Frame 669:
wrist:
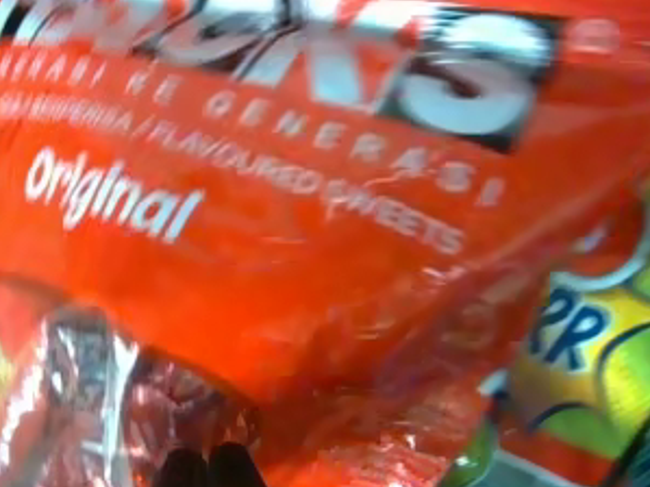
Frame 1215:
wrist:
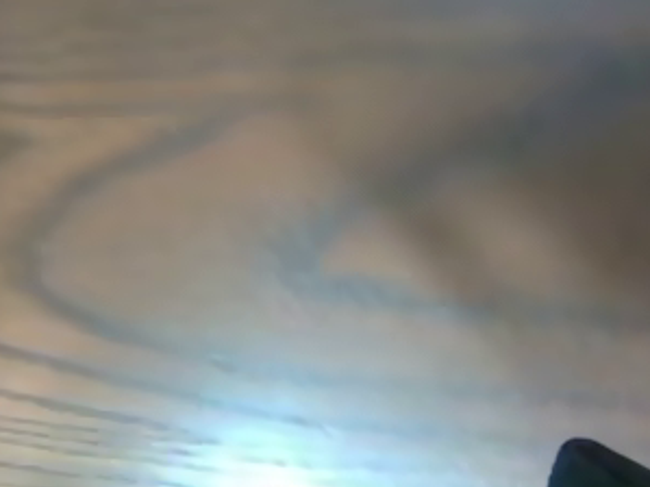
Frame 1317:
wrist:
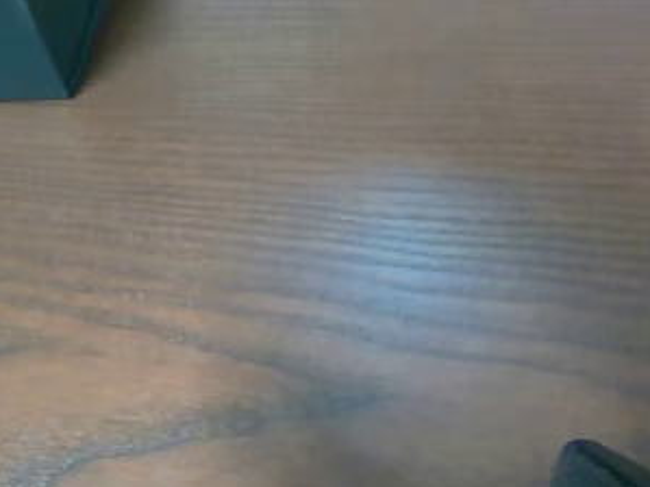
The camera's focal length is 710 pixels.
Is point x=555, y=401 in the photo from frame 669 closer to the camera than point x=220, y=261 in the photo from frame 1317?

Yes

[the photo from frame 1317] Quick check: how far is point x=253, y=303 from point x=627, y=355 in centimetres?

10.4 centimeters

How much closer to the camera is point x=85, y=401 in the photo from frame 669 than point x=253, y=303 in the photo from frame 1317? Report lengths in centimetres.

11.6 centimeters

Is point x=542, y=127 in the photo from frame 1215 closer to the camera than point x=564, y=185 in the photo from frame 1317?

Yes

